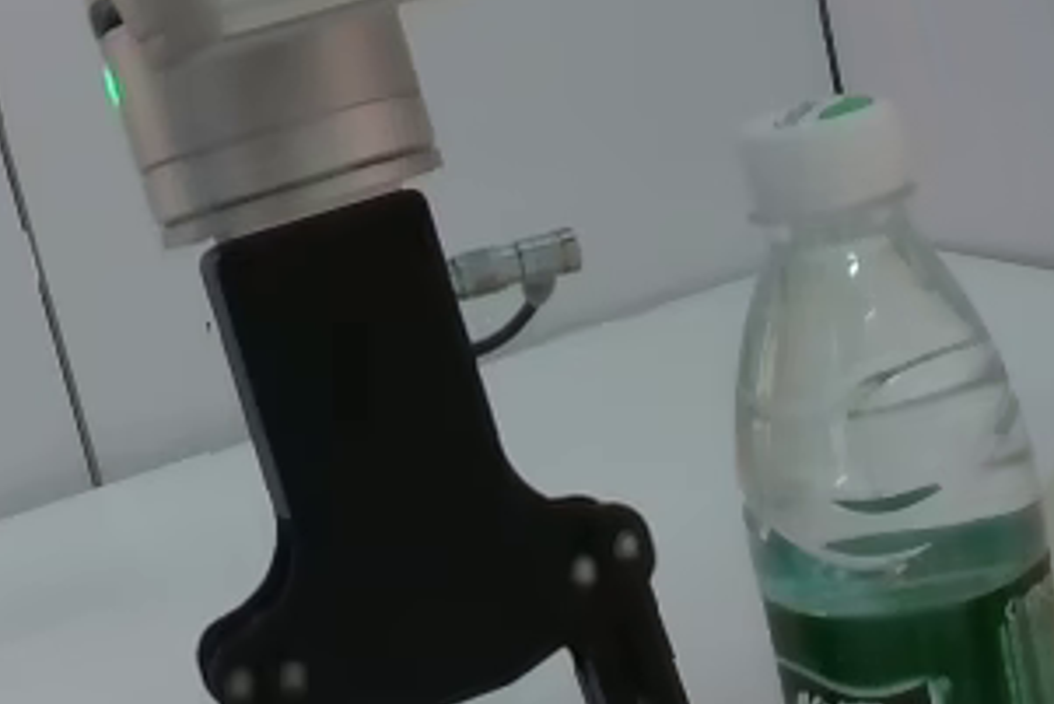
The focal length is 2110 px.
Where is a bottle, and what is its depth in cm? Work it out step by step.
Position in the image: (898, 586)
Edge pixels: (754, 559), (1044, 508)
Apparent size = √((1044 - 754)² + (559 - 508)²) = 294 px
Physical size ≈ 5.9 cm
Distance from the camera = focal length × physical size / apparent size = 2110 × 5.9 / 294 = 42.3 cm
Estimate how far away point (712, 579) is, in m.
0.69
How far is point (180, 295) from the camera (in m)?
0.98
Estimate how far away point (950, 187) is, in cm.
102.9
